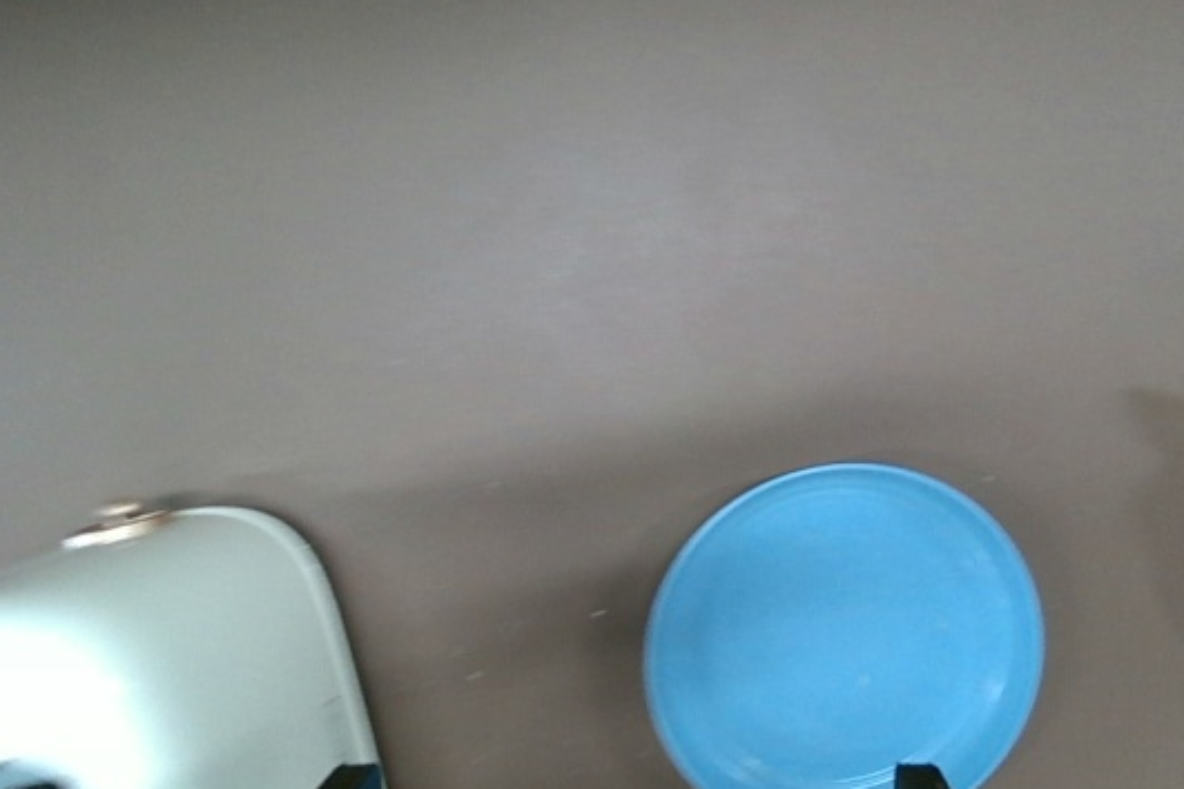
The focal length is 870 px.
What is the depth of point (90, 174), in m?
0.404
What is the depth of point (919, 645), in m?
0.451
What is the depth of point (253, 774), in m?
0.326
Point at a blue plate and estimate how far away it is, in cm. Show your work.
Position in the image: (846, 625)
Edges: (660, 738), (1022, 563)
Size in the image = sqrt((1022 - 660)^2 + (738 - 563)^2) = 402 px
Physical size ≈ 20.1 cm
Distance from the camera = focal length * physical size / size in the image = 870 * 20.1 / 402 = 43.5 cm
